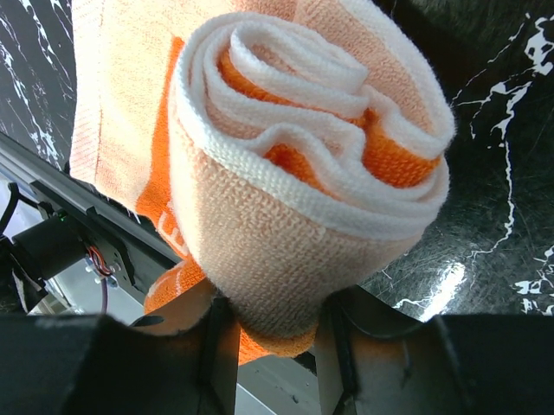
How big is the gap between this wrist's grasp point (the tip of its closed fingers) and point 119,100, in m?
0.121

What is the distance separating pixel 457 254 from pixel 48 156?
41.9cm

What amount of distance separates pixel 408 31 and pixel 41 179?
0.485 meters

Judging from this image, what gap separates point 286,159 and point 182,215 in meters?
0.040

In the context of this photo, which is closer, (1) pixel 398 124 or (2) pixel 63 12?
(1) pixel 398 124

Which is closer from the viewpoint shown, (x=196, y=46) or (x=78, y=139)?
(x=196, y=46)

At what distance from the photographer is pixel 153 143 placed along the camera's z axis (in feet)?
0.620

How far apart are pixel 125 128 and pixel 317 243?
6.28 inches

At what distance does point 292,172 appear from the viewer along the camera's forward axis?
0.266 feet

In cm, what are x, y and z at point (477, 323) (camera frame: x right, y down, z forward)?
(2.0, 1.1, 3.4)

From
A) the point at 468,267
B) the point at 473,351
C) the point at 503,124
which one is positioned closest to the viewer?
the point at 473,351

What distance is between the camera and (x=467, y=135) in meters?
0.112

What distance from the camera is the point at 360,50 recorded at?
96 millimetres

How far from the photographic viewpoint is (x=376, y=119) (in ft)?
0.291

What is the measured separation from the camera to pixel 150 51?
0.507 ft

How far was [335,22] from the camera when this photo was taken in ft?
0.320

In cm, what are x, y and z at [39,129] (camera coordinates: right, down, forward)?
(-25.1, -8.5, 34.9)

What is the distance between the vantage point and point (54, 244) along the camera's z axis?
38.1 centimetres

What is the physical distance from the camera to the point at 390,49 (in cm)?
9.2

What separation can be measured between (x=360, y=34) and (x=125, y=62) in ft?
0.411

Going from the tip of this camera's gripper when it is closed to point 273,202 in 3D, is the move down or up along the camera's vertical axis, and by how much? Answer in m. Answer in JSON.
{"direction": "up", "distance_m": 0.021}

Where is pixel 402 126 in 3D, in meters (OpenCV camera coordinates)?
(0.030, -0.021, 0.084)

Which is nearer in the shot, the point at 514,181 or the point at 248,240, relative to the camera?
the point at 248,240

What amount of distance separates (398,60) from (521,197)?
6.4 cm

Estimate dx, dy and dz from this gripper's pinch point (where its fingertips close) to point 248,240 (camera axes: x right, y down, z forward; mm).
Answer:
(-6, -12, -63)

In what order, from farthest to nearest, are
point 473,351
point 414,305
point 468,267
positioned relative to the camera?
point 414,305 > point 468,267 > point 473,351

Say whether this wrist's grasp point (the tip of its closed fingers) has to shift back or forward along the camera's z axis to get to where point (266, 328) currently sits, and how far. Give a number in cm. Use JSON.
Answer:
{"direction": "back", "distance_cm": 4.4}
